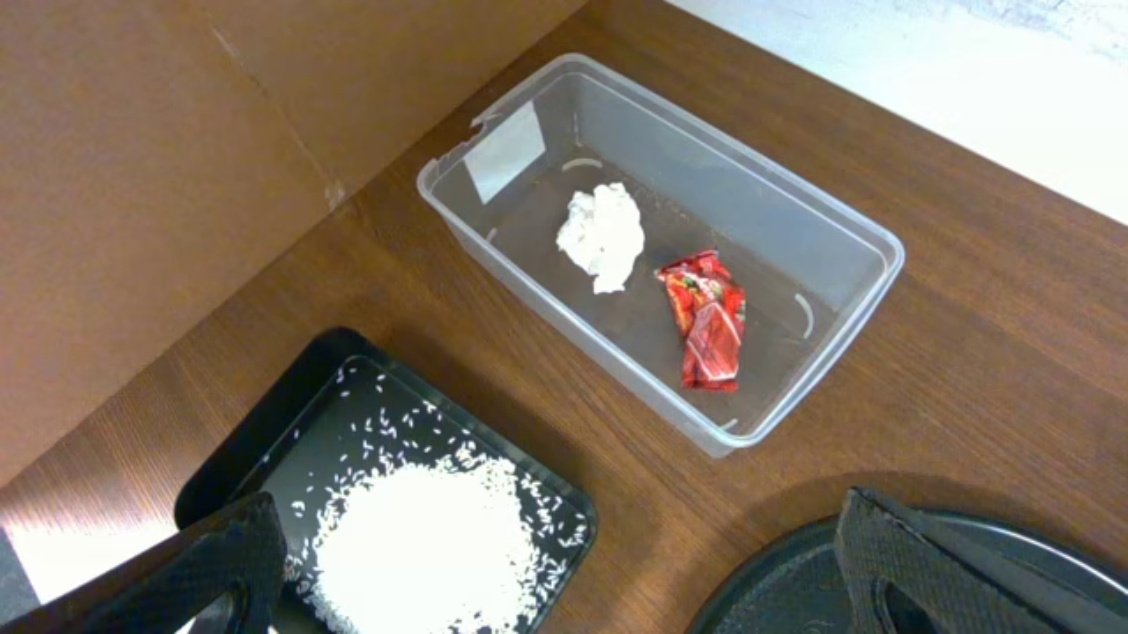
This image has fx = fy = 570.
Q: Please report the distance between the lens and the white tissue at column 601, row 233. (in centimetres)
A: 48.3 centimetres.
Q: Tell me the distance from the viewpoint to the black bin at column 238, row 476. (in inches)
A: 17.2 inches.
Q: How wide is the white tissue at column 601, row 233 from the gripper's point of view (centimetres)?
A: 7.0 centimetres.
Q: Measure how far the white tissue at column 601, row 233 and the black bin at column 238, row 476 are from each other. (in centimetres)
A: 34.5 centimetres.
